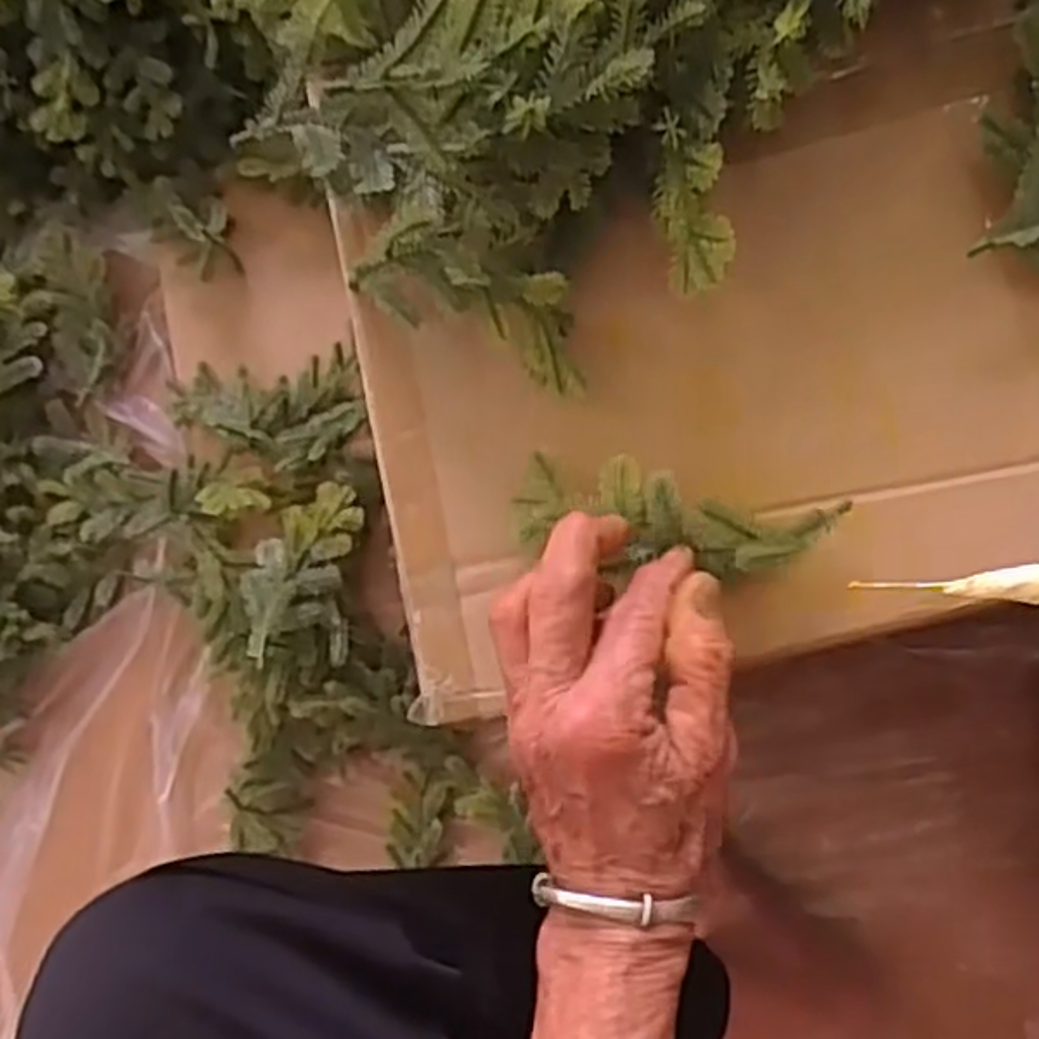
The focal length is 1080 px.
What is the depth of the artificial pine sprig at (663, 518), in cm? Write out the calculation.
Opposite edges: (528, 467), (831, 528)
Actual span ≈ 11.3 cm
Span in pixels = √((831 - 528)² + (528 - 467)²) = 309 px
Depth = focal length × actual span / span in pixels = 1080 × 11.3 / 309 = 39.5 cm
